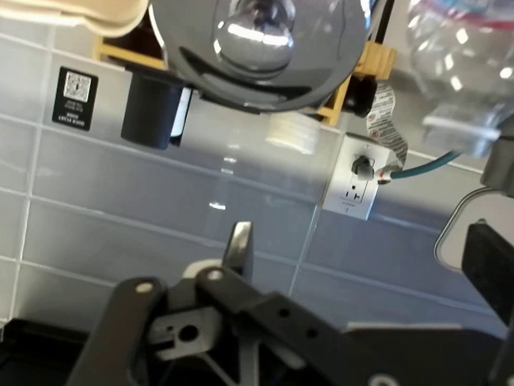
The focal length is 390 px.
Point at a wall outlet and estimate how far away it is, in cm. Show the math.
Pixel: (350, 196)
Edge pixels: (333, 170), (377, 185)
Span in the image = sqrt((377 - 333)^2 + (185 - 170)^2) = 46 px
Physical span ≈ 6.6 cm
Distance = focal length * physical span / span in the image = 390 * 6.6 / 46 = 56.0 cm
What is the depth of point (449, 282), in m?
0.605
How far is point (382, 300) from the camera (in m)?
0.606
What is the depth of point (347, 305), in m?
0.604
